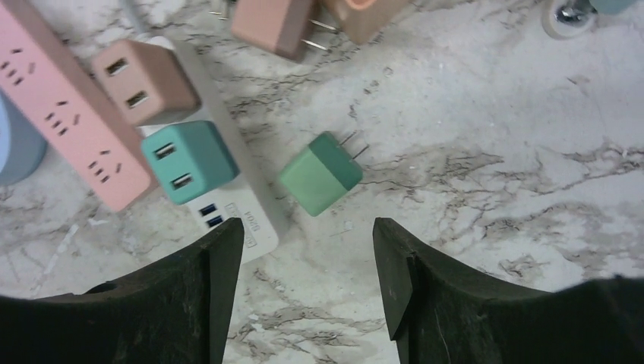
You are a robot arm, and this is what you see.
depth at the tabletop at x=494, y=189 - 24 cm.
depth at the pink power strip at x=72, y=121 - 22 cm.
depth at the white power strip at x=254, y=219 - 23 cm.
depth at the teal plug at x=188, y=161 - 17 cm.
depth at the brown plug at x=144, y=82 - 16 cm.
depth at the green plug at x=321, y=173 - 22 cm.
